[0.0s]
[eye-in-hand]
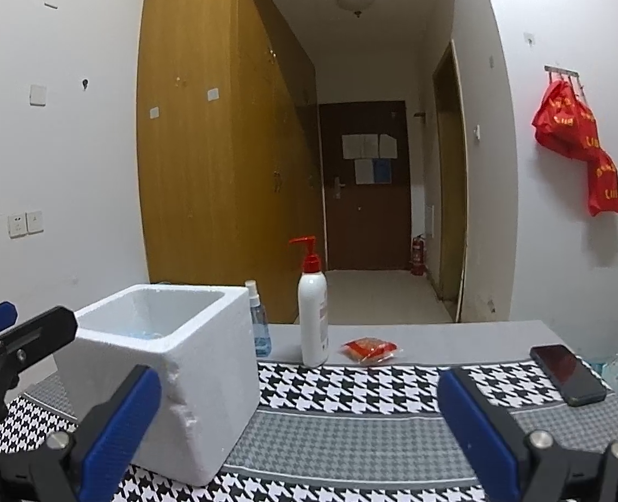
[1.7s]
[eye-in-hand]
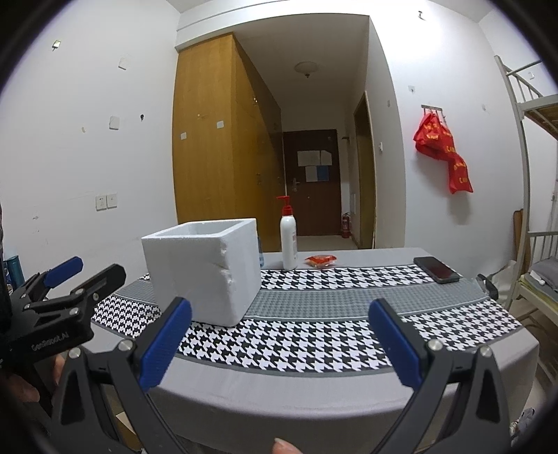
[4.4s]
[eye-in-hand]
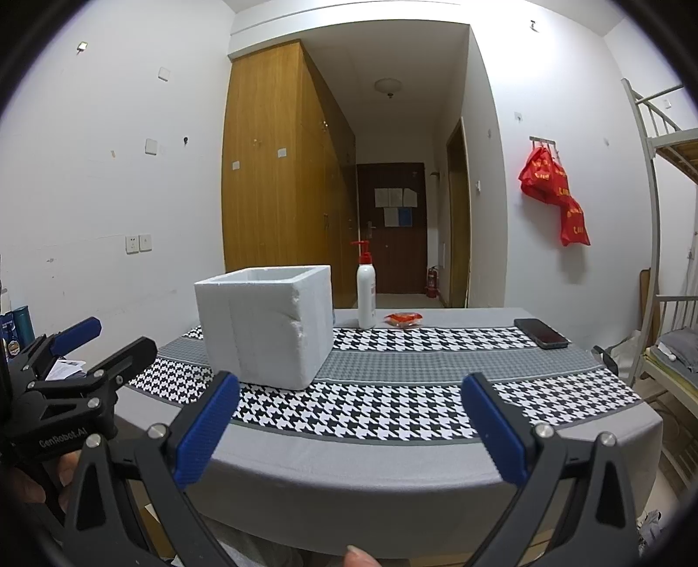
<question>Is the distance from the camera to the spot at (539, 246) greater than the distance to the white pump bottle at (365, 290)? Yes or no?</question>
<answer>Yes</answer>
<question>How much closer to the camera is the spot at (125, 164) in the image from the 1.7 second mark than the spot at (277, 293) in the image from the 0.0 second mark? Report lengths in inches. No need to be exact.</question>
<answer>43 inches</answer>
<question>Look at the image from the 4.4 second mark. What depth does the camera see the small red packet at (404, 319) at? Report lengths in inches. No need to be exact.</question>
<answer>Around 24 inches</answer>
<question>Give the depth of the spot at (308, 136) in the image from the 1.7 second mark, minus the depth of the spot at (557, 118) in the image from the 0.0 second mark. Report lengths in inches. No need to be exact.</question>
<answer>109 inches</answer>
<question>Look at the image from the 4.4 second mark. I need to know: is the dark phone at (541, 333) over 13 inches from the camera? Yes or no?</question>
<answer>Yes</answer>
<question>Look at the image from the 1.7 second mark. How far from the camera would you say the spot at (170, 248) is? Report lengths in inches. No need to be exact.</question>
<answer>Around 13 inches</answer>
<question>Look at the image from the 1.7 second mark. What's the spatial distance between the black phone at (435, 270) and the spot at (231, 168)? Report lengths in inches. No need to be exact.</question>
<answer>Around 60 inches</answer>
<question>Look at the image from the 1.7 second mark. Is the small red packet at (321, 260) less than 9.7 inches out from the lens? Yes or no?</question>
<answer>No</answer>
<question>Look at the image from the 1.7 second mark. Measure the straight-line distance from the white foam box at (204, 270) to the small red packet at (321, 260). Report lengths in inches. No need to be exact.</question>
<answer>Around 14 inches</answer>
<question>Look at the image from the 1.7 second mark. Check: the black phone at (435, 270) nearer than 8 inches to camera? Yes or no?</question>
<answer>No</answer>
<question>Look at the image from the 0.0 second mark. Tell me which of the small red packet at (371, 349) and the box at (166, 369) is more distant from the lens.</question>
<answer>The small red packet</answer>
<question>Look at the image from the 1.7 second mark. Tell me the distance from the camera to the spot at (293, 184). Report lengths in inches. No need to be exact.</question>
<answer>Around 159 inches</answer>
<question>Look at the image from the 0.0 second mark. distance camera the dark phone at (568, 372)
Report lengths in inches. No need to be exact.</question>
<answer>Around 14 inches</answer>
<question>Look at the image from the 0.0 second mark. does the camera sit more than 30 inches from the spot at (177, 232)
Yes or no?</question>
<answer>Yes</answer>
